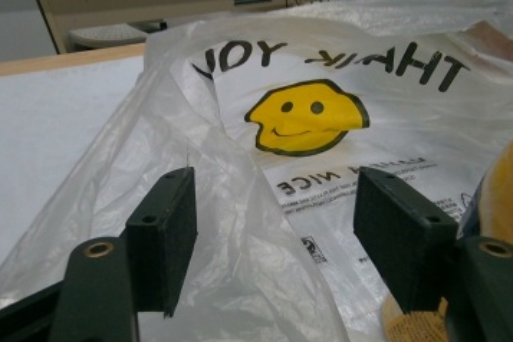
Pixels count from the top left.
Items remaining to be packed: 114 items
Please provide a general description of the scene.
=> Two black gripper fingers are positioned in front of a translucent white plastic bag printed with dark lettering and a yellow smiling face. A partly visible yellowish object stands at the right edge, and a pale surface with a wooden-coloured edge lies to the left.
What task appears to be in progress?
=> Possibly handling or packing a plastic bag.
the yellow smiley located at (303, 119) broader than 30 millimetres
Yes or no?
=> yes
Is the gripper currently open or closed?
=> It is open.
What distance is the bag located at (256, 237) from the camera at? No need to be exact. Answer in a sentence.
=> Along the camera's viewing axis, the bag located at (256, 237) is 203 millimetres out.
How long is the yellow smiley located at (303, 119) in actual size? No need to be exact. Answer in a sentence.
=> The longest visible dimension of the yellow smiley located at (303, 119) is 94 millimetres.
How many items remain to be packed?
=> There are 114 items remaining to be packed.
